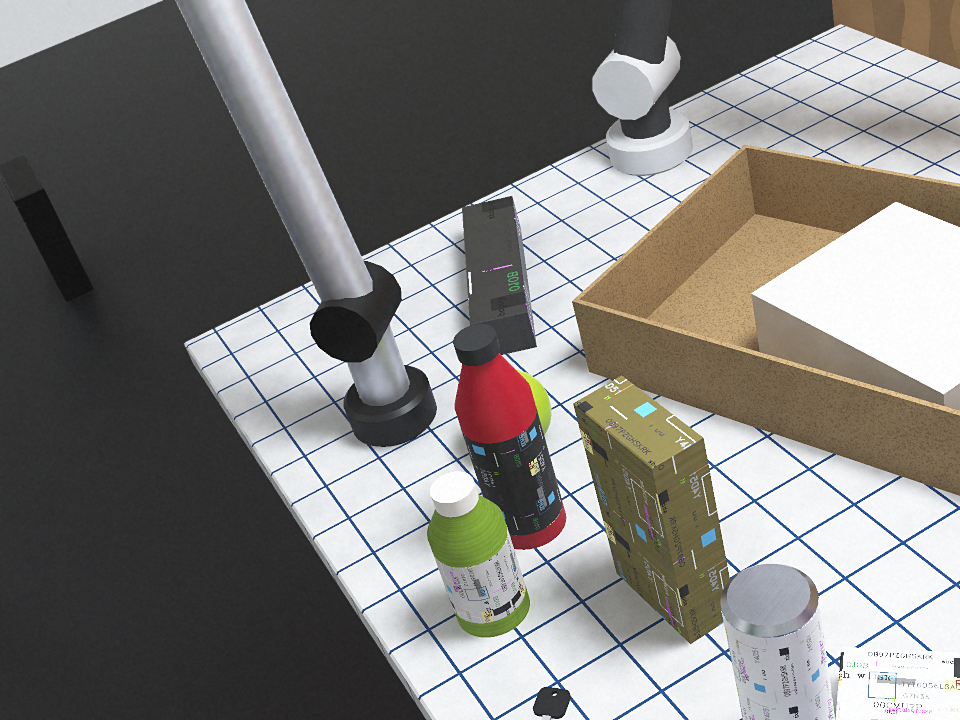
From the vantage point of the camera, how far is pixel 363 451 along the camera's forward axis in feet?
3.75

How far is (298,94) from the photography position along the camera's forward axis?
4.14m

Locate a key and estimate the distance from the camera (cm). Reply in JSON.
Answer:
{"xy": [551, 703], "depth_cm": 88.3}

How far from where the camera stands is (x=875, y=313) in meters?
1.02

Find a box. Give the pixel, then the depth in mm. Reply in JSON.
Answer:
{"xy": [498, 273], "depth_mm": 1235}

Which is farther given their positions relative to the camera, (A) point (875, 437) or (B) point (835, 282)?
(B) point (835, 282)

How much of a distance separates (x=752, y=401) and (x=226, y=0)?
48.4 centimetres

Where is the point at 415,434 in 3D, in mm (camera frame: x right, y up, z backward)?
(-54, -62, -1134)

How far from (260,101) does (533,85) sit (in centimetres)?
291.0

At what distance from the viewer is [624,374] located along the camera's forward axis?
112.3 centimetres

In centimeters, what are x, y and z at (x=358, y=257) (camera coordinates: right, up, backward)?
(-9.5, 8.0, -106.4)

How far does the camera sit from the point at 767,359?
99.3cm

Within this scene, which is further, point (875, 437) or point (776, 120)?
point (776, 120)

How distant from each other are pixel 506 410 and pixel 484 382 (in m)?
0.03

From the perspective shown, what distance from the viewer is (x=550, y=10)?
164.99 inches

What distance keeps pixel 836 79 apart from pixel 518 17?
2.87 metres

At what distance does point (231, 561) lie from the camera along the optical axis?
8.273 feet

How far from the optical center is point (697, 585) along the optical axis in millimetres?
873

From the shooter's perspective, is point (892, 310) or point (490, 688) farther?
point (892, 310)
